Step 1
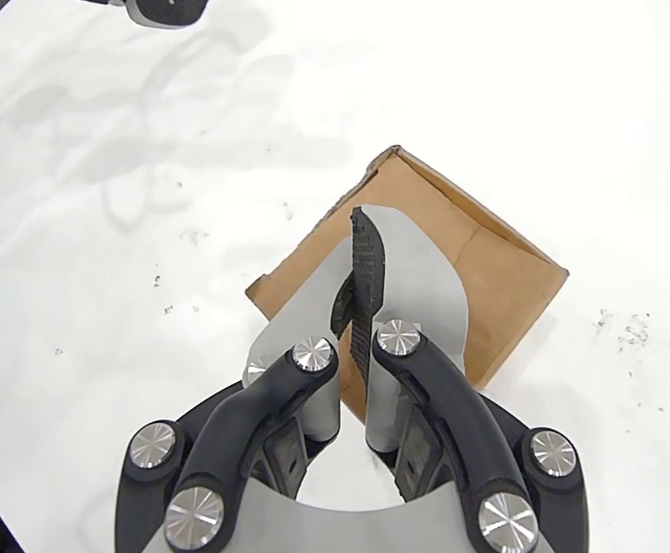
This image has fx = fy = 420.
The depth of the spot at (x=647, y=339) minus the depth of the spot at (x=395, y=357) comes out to 0.103 m.
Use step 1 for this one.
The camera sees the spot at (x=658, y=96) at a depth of 0.210 m.
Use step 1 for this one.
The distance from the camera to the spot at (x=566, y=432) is 0.187 m.
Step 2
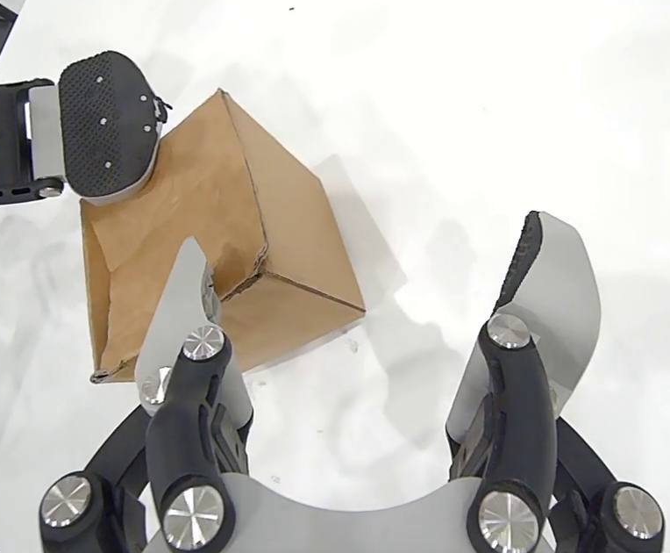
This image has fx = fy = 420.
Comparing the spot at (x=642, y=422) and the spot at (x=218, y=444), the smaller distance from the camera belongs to the spot at (x=218, y=444).
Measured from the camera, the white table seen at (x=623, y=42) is 0.163 m away.
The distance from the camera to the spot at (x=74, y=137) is 0.164 m.
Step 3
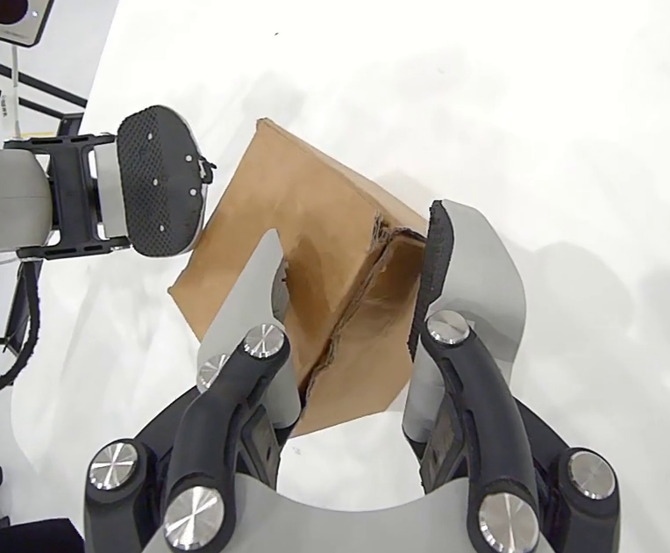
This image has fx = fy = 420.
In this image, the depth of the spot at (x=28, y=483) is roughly 1.730 m.
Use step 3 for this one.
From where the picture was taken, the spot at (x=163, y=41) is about 0.365 m away.
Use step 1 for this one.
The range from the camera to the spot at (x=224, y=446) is 0.072 m.
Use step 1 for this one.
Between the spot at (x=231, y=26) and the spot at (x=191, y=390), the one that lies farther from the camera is the spot at (x=231, y=26).
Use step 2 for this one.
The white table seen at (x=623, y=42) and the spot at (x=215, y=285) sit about 0.200 m from each other.
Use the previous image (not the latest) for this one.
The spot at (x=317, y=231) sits 0.183 m from the camera.
